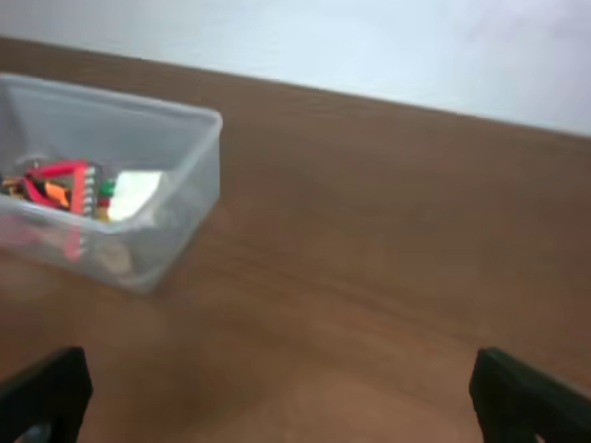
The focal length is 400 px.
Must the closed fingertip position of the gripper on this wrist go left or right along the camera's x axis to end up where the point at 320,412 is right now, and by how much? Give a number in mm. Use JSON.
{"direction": "right", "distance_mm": 23}

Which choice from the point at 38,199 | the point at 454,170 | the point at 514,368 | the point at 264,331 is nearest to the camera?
the point at 514,368

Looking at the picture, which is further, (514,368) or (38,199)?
(38,199)

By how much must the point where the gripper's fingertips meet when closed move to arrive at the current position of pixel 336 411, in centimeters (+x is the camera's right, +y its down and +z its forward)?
(3.5, 10.6, 20.1)

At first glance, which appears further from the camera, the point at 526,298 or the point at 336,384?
the point at 526,298

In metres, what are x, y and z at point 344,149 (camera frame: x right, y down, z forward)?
(0.066, -0.098, 0.547)

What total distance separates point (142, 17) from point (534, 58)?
633 millimetres

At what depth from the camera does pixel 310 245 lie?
16.36 inches

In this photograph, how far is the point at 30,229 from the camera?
1.097ft

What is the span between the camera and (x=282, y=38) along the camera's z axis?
2.107 ft

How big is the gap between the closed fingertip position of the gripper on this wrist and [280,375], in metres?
0.23

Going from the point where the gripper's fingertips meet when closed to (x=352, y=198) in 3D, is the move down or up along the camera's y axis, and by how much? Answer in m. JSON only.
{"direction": "up", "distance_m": 0.061}

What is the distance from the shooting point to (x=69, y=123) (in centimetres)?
48.1

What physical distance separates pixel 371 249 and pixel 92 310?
0.891 feet

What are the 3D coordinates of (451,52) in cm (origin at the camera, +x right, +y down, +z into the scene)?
(22.4, -24.4, 58.2)

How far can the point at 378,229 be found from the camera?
0.44 m

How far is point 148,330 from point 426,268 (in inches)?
10.48

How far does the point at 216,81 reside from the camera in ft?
2.25

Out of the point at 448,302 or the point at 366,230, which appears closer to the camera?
the point at 448,302

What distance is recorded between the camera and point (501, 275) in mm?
398

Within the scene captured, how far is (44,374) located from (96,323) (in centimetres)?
29.6

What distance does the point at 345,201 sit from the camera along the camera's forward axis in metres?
0.47

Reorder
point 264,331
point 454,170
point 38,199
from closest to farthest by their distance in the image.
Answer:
1. point 264,331
2. point 38,199
3. point 454,170

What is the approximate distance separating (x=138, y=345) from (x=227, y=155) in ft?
0.91

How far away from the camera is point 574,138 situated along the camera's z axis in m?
0.59

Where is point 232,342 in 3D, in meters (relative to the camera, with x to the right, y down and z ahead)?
(-0.053, 0.101, 0.331)

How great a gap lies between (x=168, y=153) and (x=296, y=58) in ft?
1.01
